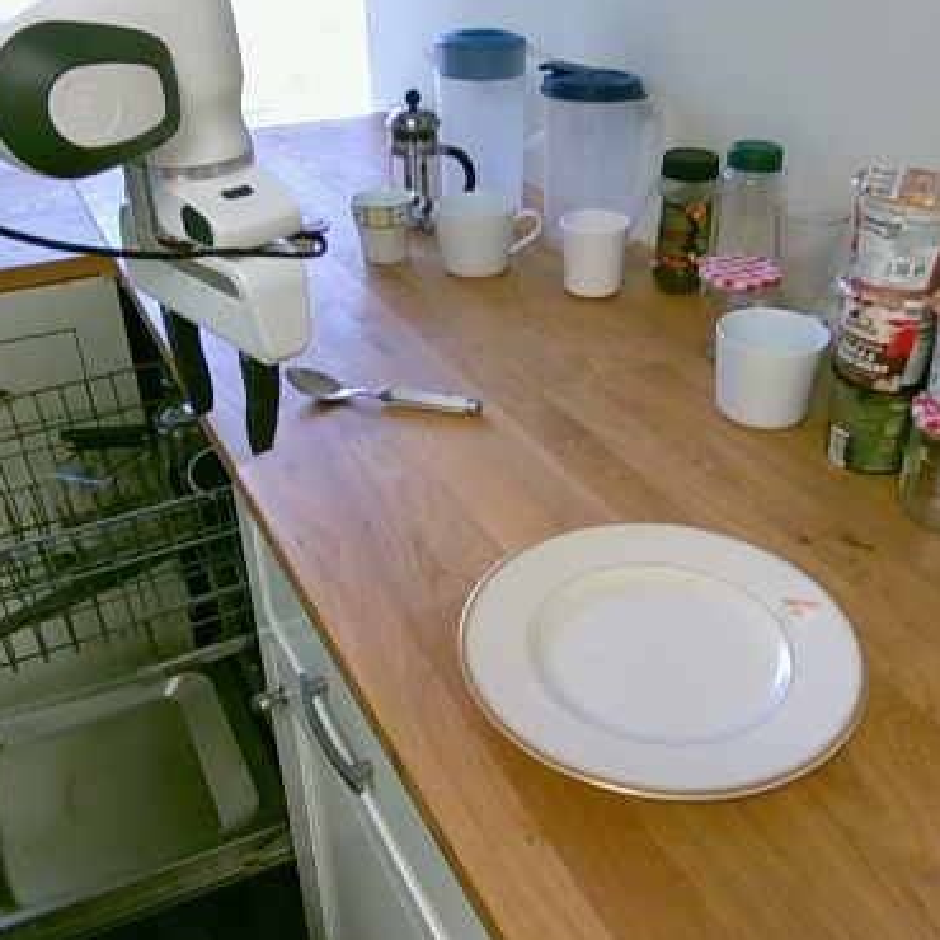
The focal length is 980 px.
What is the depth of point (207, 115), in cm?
62.5
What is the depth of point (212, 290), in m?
0.684
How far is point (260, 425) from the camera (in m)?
0.740
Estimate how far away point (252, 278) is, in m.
0.636
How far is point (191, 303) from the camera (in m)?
0.714
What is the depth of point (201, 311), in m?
0.707
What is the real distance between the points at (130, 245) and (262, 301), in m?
0.179
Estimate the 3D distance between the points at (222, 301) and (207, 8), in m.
0.183
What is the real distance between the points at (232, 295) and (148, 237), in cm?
11.6
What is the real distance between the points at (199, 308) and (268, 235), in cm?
10.4
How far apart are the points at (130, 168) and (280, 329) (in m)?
0.141
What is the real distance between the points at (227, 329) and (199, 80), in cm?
16.3
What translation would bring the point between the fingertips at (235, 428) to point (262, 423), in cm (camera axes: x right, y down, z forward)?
3.4, -0.1, -4.8
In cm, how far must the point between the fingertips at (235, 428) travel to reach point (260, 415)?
6.4
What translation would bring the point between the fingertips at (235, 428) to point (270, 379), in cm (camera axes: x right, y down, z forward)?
4.5, -3.2, -6.7
